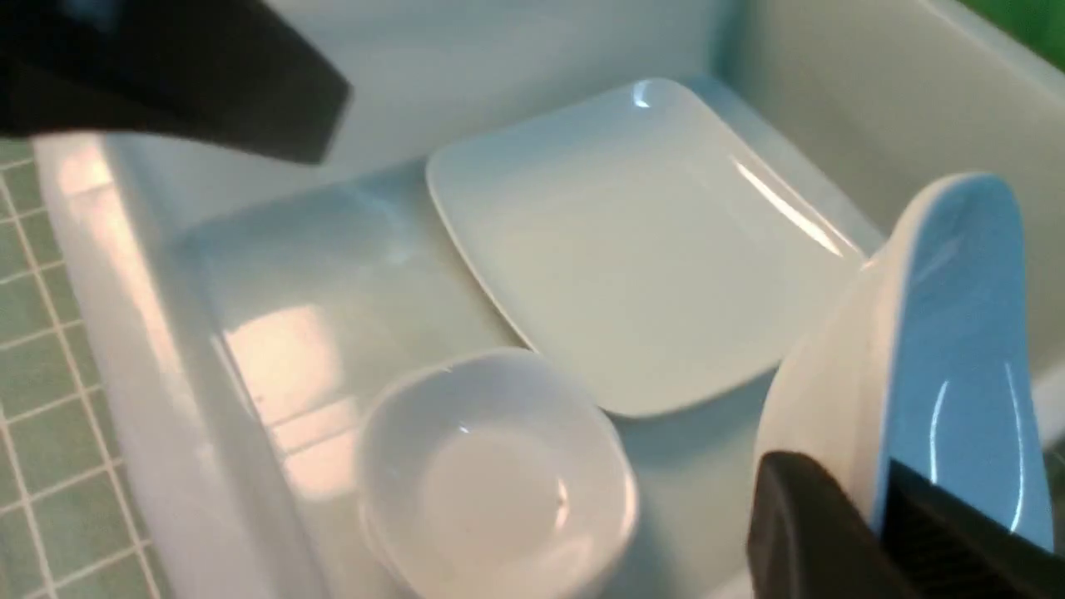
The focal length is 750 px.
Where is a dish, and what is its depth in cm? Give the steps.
Location: (493, 471)
Edge pixels: (356, 473), (631, 473)
Span in pixels = 631 − 356 = 275 px
Real span ≈ 12.9 cm
Depth = focal length × real span / span in pixels = 750 × 12.9 / 275 = 35.2 cm
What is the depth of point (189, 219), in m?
0.465
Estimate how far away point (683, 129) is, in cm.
55.9
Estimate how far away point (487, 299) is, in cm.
46.3
